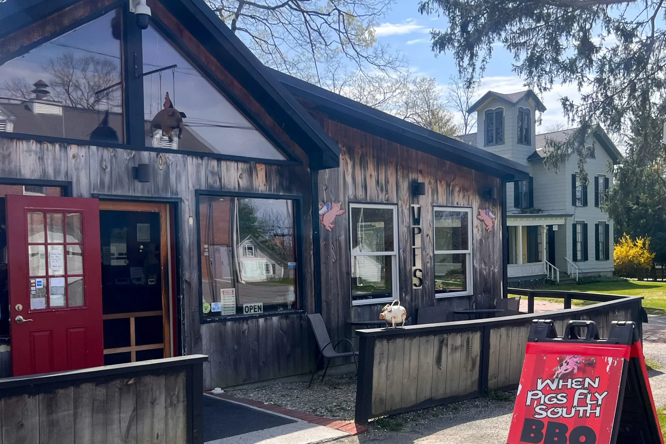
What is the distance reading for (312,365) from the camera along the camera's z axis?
928 centimetres

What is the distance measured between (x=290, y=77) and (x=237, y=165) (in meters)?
1.72

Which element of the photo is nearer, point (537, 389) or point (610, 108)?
point (537, 389)

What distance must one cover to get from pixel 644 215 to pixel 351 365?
32.1 m

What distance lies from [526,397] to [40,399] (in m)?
3.21

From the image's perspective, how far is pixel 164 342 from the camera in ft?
27.1

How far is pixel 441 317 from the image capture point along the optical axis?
35.1 feet

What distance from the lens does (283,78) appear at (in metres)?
9.56

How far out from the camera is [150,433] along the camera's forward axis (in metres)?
5.13

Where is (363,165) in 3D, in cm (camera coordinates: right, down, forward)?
(45, -81, 1027)

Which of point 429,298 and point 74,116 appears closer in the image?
point 74,116

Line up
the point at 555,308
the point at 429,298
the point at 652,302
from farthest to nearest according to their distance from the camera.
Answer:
the point at 652,302 > the point at 555,308 > the point at 429,298

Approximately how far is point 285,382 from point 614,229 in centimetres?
3327

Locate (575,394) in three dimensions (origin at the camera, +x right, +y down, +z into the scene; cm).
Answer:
(154, 109, 441)

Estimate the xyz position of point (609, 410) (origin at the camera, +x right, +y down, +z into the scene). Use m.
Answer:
(1.67, 1.14, 4.20)

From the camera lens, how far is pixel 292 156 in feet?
30.4

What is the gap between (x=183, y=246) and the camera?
8073 mm

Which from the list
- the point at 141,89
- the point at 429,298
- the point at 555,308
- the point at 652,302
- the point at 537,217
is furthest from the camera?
the point at 537,217

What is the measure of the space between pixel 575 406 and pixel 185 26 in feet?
20.6

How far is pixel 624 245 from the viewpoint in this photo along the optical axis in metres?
36.4

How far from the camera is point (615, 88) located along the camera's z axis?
19.8 meters

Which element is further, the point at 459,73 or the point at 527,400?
the point at 459,73

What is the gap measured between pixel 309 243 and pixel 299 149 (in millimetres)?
1237
